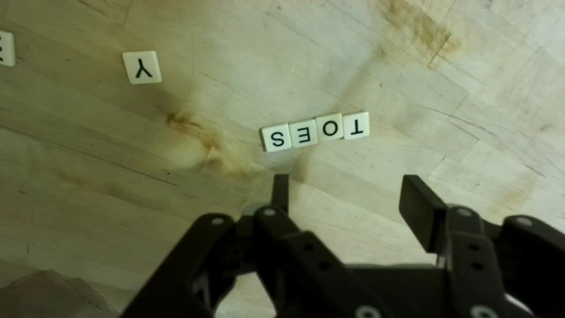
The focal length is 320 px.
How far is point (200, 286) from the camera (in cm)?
9.0
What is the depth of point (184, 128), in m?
0.22
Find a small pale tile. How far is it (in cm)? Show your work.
Position in the image: (140, 61)
Edges: (126, 68), (159, 66)
Apparent size = √((159 − 126)² + (68 − 66)²) = 33 px
Actual size ≈ 1.9 cm
Distance = focal length × actual size / apparent size = 320 × 1.9 / 33 = 18.4 cm
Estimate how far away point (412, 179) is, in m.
0.15
